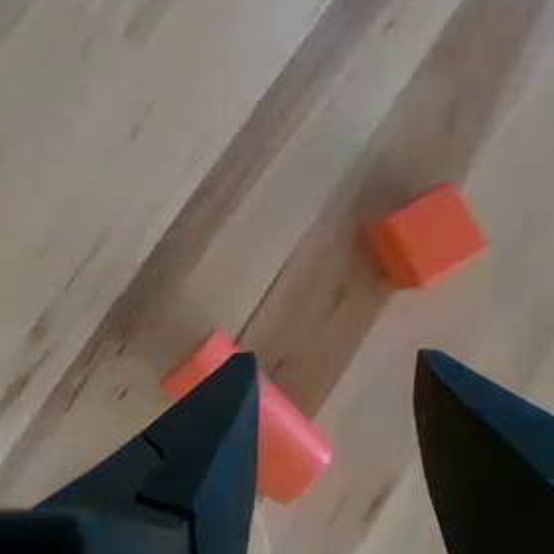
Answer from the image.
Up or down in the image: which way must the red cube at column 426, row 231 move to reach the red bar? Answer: Down.
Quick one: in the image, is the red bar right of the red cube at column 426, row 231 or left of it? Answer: Left.
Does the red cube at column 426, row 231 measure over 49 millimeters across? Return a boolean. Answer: False
